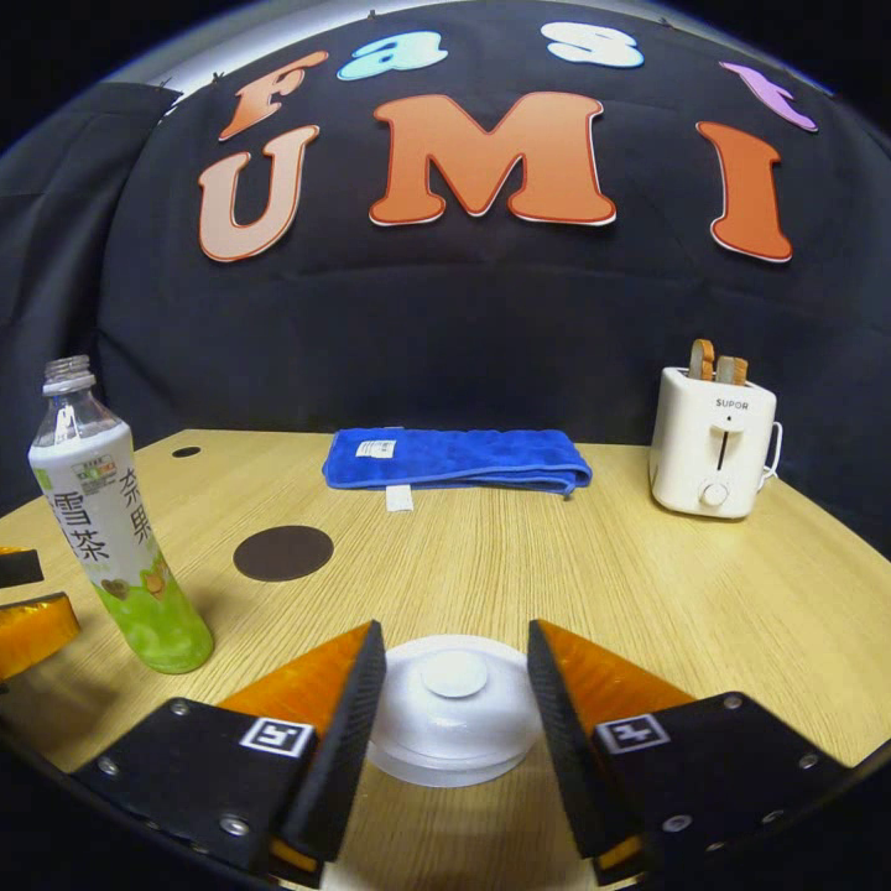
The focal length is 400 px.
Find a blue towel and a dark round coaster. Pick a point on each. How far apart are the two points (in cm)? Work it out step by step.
Blue towel: pixel (383, 456), depth ≈ 52.8 cm
Dark round coaster: pixel (284, 552), depth ≈ 32.6 cm
Offset across the image ≈ 11.6 cm
Depth offset = 52.8 − 32.6 = 20.2 cm
Distance = √(offset across the image² + depth offset²) = √(11.6² + 20.2²) = 23.3 cm
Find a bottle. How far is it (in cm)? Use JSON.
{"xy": [125, 555], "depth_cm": 13.0}
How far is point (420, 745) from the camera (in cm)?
10.0
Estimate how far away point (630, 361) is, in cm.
55.1
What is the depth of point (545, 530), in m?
0.379
